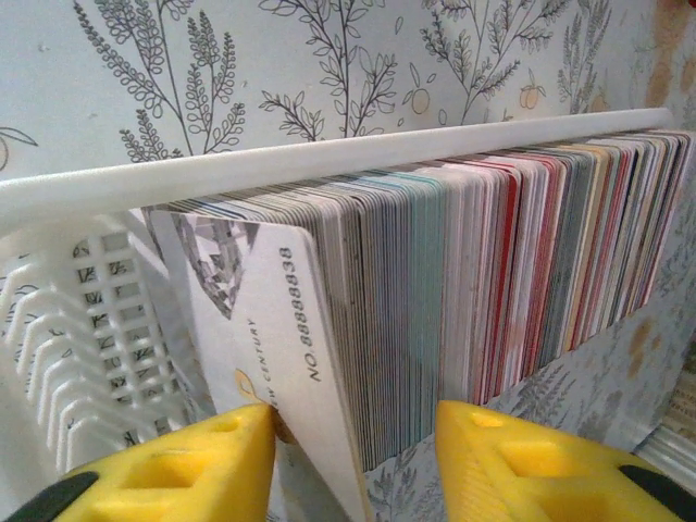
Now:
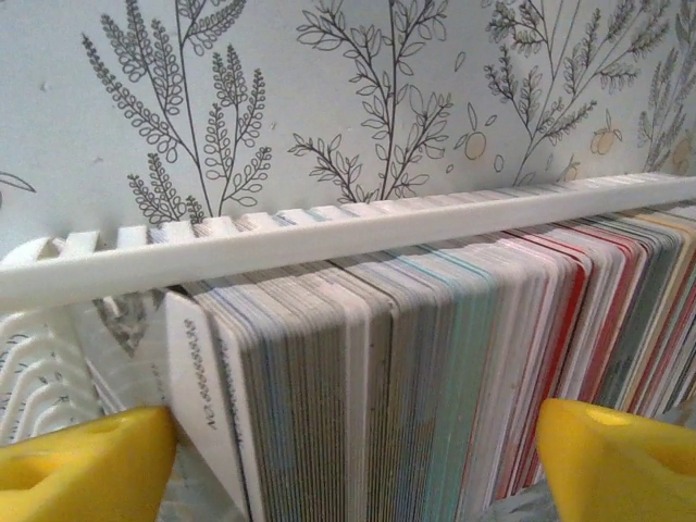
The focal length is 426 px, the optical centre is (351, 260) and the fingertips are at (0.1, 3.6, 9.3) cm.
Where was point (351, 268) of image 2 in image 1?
[321, 186]
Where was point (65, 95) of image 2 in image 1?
[61, 55]
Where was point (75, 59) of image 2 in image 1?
[68, 22]
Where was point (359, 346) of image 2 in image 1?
[334, 240]
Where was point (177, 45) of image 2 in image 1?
[156, 10]
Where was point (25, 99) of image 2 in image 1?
[25, 59]
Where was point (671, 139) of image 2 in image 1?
[587, 95]
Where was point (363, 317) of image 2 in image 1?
[335, 212]
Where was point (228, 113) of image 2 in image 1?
[205, 72]
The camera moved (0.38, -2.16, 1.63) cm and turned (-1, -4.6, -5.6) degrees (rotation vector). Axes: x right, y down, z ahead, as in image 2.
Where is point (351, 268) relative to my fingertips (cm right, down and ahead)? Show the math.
In image 1: (321, 186)
Lens distortion: small
With the camera's turn undone = (321, 186) rotated by (1, 4.6, 5.6) degrees = (363, 178)
Parallax in y = 178 − 268 = -90 px
Pixels from centre = 178 − 260 = -82 px
Depth = (focal length × move down − pixels from centre × move ahead) / parallax = (426 × (-2.16) − (-82) × 1.63) / (-90) = (-920.16 − (-133.66)) / (-90) = -786.5 / (-90) = 8.7 cm
Right of the camera = (x − centre x) × depth / focal length = (351 − 351) × 8.7 / 426 = 0.0 cm
Down from the camera = (y − centre y) × depth / focal length = (268 − 260) × 8.7 / 426 = 0.2 cm
Offset = (right, down, depth) − fingertips = (0.0, 0.2, 8.7) − (0.1, 3.6, 9.3) = (-0.1, -3.4, -0.6) cm
Would the fingertips close on that exact spot? no
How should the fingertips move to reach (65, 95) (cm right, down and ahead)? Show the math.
In image 1: (61, 55)
Lens distortion: small
With the camera's turn undone = (61, 55) rotated by (1, 4.6, 5.6) degrees = (127, 31)
Parallax in y = 31 − 95 = -64 px
Pixels from centre = 31 − 260 = -229 px
Depth = (focal length × move down − pixels from centre × move ahead) / parallax = (426 × (-2.16) − (-229) × 1.63) / (-64) = (-920.16 − (-373.27)) / (-64) = -546.89 / (-64) = 8.5 cm
Right of the camera = (x − centre x) × depth / focal length = (65 − 351) × 8.5 / 426 = -5.7 cm
Down from the camera = (y − centre y) × depth / focal length = (95 − 260) × 8.5 / 426 = -3.3 cm
Offset = (right, down, depth) − fingertips = (-5.7, -3.3, 8.5) − (0.1, 3.6, 9.3) = (-5.8, -6.9, -0.8) cm
Would the fingertips close on that exact spot? no
